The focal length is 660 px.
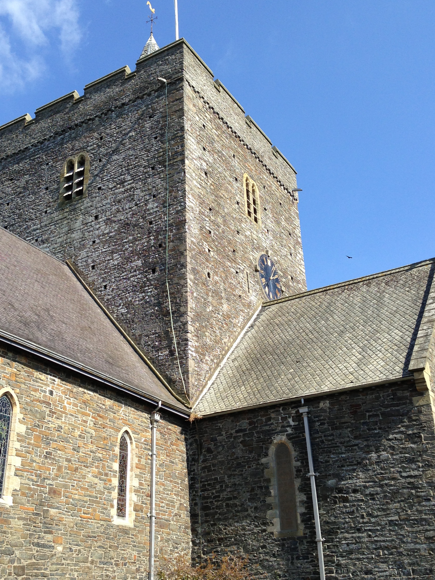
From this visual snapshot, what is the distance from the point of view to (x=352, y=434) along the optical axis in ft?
46.2

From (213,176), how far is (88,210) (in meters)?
4.20

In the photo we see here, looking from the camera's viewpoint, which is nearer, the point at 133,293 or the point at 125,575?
the point at 125,575

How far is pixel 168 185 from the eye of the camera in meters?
19.8

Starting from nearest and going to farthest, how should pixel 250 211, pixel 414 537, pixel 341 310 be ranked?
1. pixel 414 537
2. pixel 341 310
3. pixel 250 211

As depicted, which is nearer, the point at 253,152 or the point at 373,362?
the point at 373,362

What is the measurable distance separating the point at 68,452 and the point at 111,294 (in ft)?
24.6

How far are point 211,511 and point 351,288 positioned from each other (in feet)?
24.7

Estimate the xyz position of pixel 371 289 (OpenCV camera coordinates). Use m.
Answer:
(4.28, -0.01, 18.58)

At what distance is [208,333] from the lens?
18.6m

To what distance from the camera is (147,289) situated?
1891 centimetres

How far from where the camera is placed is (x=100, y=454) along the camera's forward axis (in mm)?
13524

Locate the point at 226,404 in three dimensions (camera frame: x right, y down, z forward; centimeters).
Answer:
(21, 282, 1637)

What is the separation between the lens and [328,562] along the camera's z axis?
13412 mm

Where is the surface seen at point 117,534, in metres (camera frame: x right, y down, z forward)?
(-2.03, 4.96, 13.46)

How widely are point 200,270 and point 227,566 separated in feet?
26.6

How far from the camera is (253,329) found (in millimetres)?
20302

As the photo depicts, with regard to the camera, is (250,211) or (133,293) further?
(250,211)

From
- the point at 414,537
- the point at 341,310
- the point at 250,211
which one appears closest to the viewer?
the point at 414,537

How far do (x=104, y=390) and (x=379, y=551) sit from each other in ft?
20.8

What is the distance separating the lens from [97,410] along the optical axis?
45.1 feet

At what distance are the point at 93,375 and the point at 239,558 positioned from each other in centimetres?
520

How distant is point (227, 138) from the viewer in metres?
23.0
